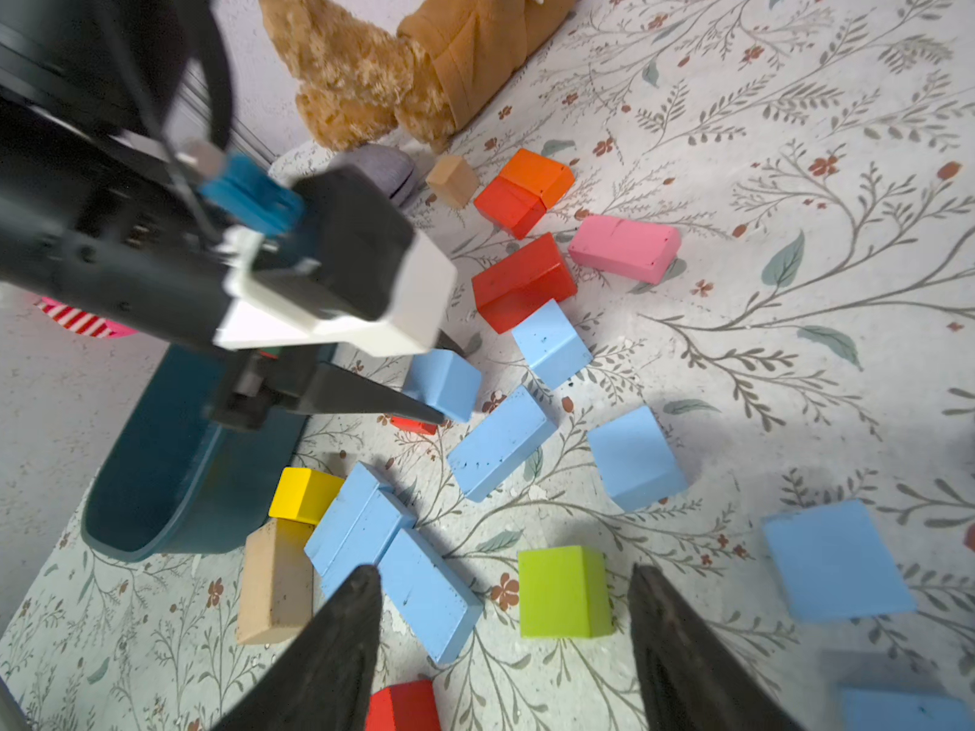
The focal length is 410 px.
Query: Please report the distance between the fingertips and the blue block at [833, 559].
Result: about 10.8 cm
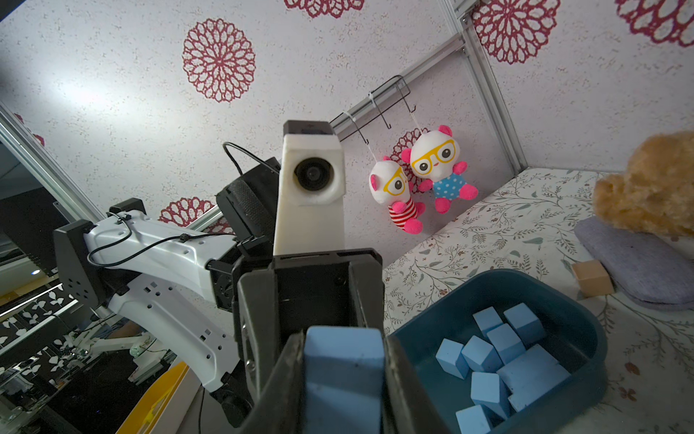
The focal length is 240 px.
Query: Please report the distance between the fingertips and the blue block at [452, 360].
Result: about 29.8 cm
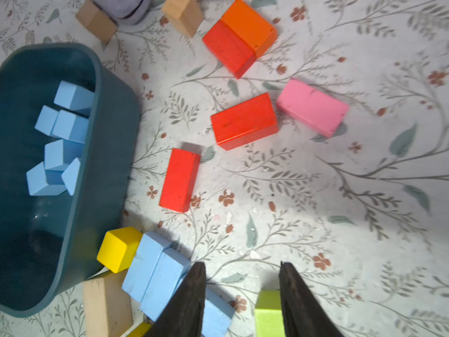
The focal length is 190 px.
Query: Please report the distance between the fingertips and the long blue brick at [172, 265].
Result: about 12.9 cm
